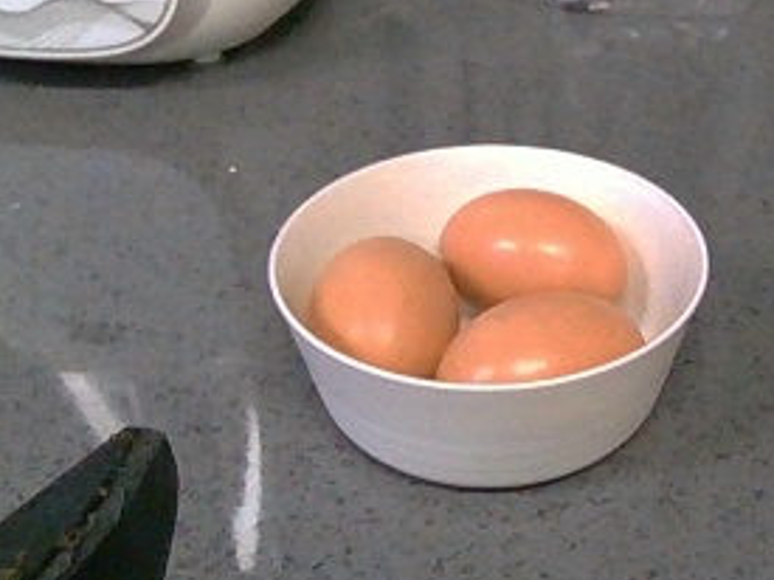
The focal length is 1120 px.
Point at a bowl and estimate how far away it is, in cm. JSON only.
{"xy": [437, 432], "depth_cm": 27.6}
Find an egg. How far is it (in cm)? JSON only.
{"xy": [381, 305], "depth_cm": 30.0}
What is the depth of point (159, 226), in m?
0.412
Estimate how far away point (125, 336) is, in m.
0.354
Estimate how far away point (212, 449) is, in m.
0.309
